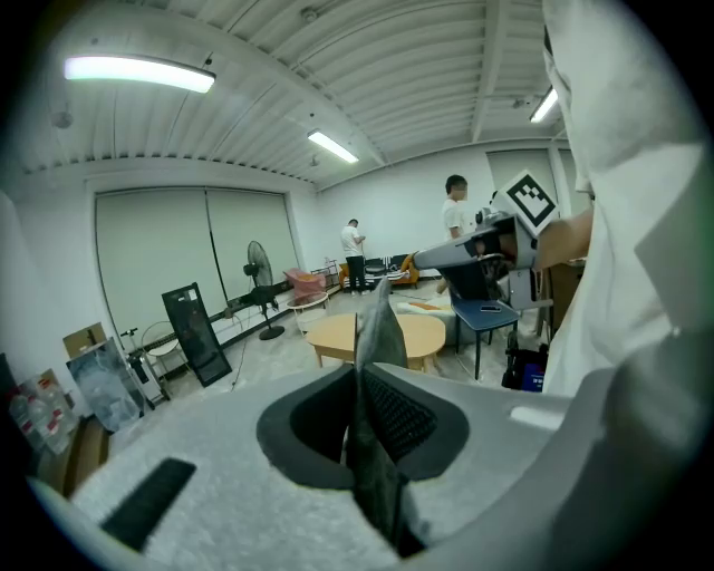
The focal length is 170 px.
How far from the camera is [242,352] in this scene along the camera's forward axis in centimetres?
194.2

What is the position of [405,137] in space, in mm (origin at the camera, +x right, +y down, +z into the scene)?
(892, -2670, 2508)

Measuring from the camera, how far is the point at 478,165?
102.53 inches

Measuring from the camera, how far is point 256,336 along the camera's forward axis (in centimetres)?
243.1

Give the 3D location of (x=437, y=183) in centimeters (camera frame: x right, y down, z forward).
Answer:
(168.5, -205.1, 304.9)

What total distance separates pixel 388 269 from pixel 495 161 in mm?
3371

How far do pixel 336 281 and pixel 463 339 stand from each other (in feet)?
11.574

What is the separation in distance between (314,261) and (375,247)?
154.2 centimetres

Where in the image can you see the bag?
[379,334]

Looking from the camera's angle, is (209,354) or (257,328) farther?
(257,328)

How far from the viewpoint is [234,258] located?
2575 millimetres

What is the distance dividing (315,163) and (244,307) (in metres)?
2.803

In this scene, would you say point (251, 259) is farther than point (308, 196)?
No

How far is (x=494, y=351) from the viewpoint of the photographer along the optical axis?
3.834ft

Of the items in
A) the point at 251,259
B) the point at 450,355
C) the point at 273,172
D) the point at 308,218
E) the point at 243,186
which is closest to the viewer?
the point at 450,355

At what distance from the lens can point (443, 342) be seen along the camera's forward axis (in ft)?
2.792

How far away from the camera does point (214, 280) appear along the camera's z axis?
2254 mm

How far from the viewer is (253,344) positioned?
218.9 centimetres
